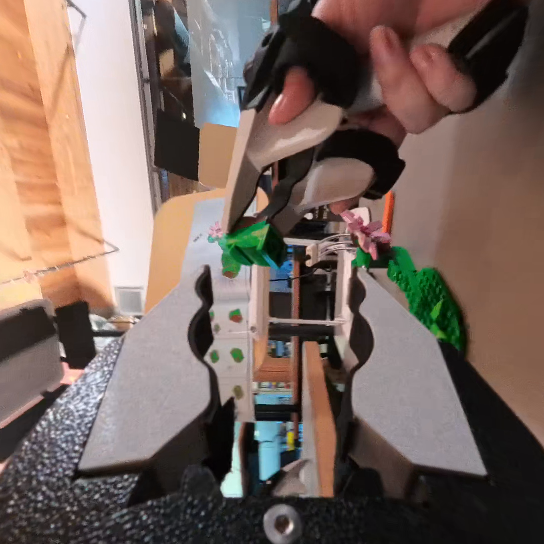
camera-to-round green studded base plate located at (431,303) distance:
0.8 feet
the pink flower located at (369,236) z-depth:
1.0 feet
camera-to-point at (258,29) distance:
12.2 feet
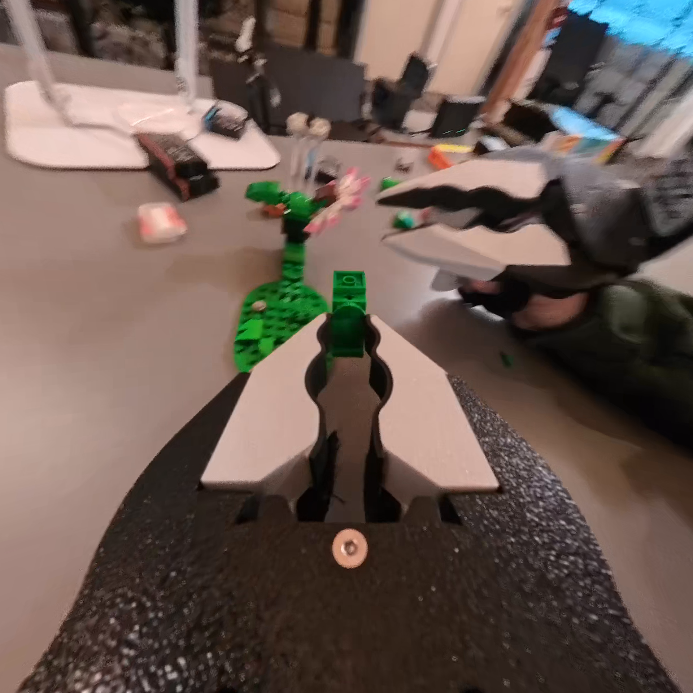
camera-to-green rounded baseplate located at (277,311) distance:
0.7 feet
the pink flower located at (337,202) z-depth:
0.7 feet
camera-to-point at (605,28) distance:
6.4 feet
